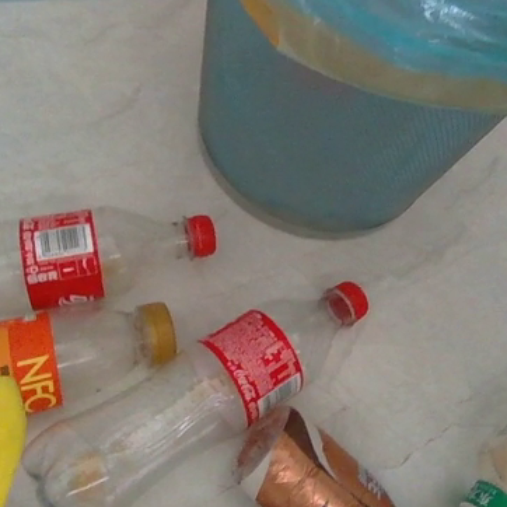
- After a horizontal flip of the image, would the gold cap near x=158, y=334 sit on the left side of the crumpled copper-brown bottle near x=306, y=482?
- no
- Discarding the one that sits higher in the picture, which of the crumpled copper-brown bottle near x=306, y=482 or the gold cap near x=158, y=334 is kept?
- the crumpled copper-brown bottle
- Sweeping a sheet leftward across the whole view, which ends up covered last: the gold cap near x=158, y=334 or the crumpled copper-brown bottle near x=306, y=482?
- the gold cap
